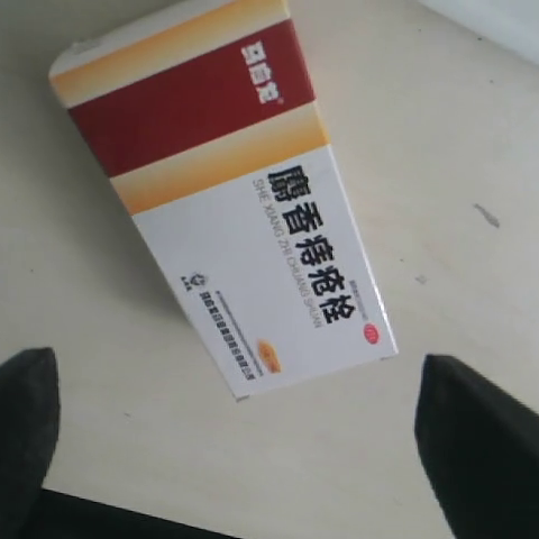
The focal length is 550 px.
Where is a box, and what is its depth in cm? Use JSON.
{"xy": [190, 101], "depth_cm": 13.3}
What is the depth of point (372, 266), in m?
0.199
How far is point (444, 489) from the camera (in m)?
0.107
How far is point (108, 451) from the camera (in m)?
0.254
